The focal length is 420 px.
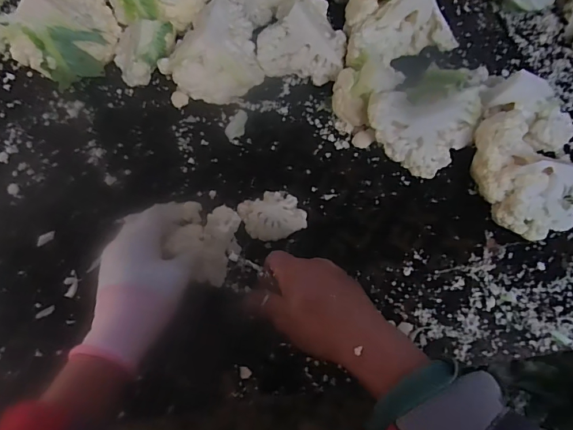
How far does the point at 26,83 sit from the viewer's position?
49.5 cm

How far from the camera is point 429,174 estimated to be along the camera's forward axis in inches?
17.97

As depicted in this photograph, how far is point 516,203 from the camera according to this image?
0.43 meters

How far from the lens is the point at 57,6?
0.44 metres

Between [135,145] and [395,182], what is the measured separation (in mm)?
296

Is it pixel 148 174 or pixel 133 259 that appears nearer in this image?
pixel 133 259

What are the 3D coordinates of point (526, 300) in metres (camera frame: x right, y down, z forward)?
(0.249, 0.088, 0.449)

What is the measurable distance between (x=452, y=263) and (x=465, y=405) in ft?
0.69

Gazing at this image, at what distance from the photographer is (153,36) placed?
0.46m

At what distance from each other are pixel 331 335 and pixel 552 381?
66.7 centimetres

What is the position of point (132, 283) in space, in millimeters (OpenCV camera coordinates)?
(-120, 54, 326)

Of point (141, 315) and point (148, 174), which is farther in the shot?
point (148, 174)

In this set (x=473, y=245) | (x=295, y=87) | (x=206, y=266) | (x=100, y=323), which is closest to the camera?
(x=100, y=323)

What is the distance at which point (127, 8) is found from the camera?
47.6 centimetres

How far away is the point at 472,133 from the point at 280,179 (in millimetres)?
204

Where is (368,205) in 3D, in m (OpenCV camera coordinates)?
(0.089, -0.010, 0.464)

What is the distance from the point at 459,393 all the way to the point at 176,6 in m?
0.47

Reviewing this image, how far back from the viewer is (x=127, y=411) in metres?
0.38

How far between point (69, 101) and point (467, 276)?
49.0cm

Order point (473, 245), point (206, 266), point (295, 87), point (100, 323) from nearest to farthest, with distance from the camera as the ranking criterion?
1. point (100, 323)
2. point (206, 266)
3. point (473, 245)
4. point (295, 87)

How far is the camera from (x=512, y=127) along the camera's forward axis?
0.41m

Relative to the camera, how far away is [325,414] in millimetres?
506

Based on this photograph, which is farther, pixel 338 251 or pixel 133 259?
pixel 338 251
